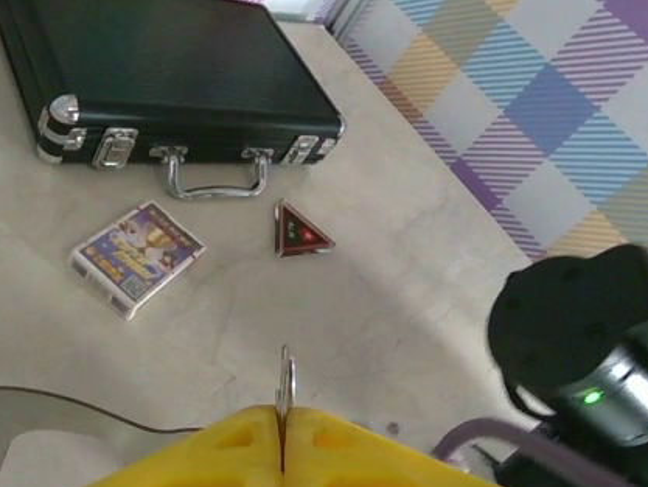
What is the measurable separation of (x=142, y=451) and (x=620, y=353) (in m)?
0.27

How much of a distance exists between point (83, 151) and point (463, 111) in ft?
1.95

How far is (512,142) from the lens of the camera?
0.85m

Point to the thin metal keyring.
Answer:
[286, 381]

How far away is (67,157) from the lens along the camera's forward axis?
45.7 cm

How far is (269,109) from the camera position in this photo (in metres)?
0.55

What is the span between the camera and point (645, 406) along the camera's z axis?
238 millimetres

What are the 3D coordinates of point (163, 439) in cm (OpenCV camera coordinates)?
(-9.9, 12.1, 37.7)

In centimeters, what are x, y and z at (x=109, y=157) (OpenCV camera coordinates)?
(-17.1, -6.8, 47.1)

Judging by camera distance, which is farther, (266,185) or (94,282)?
(266,185)

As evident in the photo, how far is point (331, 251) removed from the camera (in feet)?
1.91

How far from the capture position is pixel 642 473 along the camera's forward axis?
26.9cm

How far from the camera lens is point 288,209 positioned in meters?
0.57

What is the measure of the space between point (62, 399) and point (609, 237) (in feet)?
2.26

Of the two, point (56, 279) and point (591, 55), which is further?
point (591, 55)

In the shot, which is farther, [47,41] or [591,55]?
[591,55]

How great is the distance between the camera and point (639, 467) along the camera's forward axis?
269 millimetres

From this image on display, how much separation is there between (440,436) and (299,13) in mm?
664
